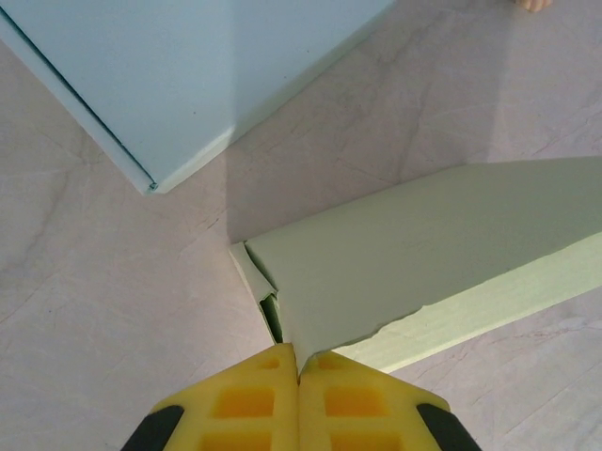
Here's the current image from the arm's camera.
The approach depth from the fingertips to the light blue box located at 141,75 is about 9.6 centimetres.
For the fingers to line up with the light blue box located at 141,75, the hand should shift 6.4 centimetres left.
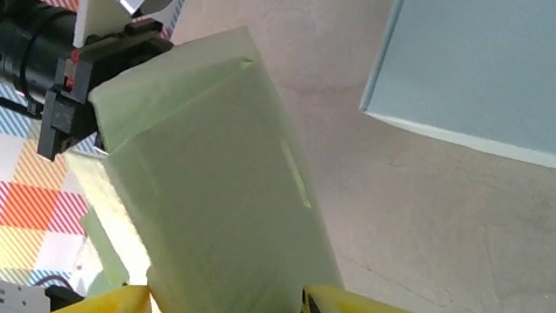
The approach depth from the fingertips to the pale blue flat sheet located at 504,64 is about 17.6 centimetres.
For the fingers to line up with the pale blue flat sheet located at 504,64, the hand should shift 15.6 centimetres right.
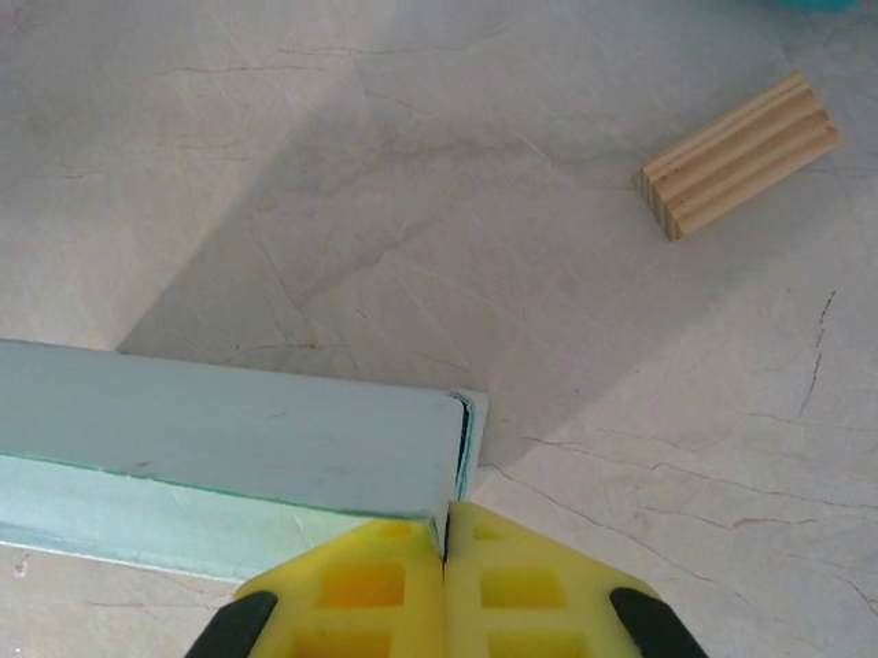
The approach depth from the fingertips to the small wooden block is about 12.1 centimetres.
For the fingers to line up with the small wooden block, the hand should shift 10.1 centimetres right.
